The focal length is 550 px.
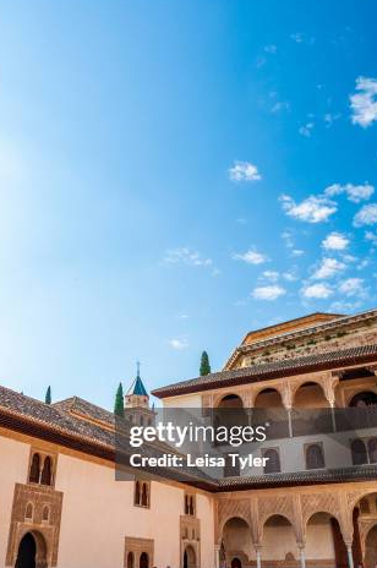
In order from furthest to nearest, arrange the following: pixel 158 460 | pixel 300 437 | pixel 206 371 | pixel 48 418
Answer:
pixel 206 371, pixel 300 437, pixel 158 460, pixel 48 418

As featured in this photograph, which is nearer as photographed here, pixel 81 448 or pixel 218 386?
pixel 81 448

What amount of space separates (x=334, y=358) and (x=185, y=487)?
876 centimetres

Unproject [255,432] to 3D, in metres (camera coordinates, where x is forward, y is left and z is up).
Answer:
(26.63, -3.27, -7.31)

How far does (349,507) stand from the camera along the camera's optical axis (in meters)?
22.1

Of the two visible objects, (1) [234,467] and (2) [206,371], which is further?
(2) [206,371]

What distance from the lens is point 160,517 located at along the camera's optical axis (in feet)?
63.1

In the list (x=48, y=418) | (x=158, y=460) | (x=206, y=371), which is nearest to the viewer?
(x=48, y=418)

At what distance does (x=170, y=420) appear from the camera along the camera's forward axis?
2868cm

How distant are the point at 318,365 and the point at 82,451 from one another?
43.1ft

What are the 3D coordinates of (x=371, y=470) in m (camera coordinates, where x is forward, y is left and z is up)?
(21.77, -7.32, -7.48)

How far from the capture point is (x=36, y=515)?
1318 cm

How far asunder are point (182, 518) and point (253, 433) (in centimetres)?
682

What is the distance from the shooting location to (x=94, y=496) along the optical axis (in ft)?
51.3

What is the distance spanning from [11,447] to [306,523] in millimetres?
14844

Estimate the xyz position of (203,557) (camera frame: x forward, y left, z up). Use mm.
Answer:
(22277, -645, -11421)

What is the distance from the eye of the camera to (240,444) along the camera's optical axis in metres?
26.6

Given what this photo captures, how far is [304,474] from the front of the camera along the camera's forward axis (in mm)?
23408

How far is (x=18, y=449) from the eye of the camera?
13241 mm

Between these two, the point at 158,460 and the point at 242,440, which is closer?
the point at 158,460

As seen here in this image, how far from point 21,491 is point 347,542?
14.6 m

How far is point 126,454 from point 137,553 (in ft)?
10.5

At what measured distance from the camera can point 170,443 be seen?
28062 millimetres
